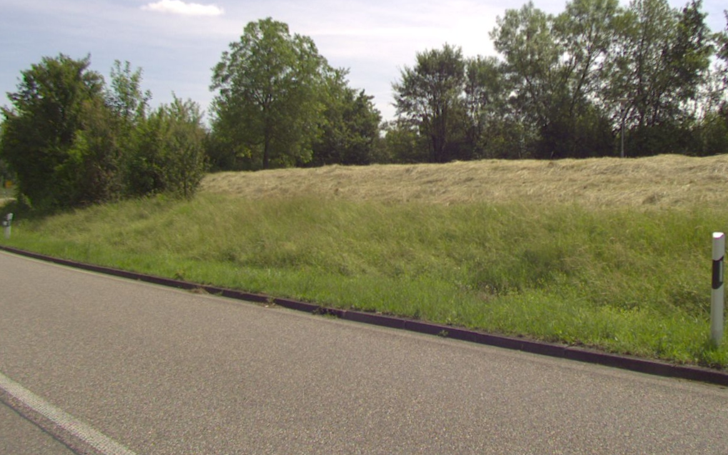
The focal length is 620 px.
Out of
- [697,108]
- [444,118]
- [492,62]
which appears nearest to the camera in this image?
[697,108]

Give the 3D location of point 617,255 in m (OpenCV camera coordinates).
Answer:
(3.74, 0.40, 8.96)

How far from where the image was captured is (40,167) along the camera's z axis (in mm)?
36980

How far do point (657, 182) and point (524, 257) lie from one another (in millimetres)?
4441

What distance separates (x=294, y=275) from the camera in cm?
1070

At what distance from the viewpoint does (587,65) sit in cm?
3763

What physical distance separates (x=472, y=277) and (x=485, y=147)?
40488mm

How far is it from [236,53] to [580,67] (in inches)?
927

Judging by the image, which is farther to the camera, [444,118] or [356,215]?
[444,118]

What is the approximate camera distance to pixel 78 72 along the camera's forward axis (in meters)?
36.3

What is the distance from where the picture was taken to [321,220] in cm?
1489

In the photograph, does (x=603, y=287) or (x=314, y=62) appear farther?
(x=314, y=62)

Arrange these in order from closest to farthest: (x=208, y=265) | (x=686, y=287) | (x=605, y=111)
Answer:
(x=686, y=287) → (x=208, y=265) → (x=605, y=111)

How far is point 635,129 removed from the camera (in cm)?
3358

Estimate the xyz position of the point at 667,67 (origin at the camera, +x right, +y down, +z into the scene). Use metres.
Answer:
(17.49, -8.90, 34.16)

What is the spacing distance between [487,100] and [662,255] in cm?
3789

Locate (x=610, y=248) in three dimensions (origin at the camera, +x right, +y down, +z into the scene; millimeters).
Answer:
(3642, 308, 9012)

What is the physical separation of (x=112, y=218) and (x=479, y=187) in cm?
1565

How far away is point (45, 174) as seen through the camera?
36465 millimetres

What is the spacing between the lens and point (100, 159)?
30.7 metres

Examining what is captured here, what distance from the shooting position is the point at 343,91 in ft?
191

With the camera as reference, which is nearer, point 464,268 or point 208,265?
point 464,268

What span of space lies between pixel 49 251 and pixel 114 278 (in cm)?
579
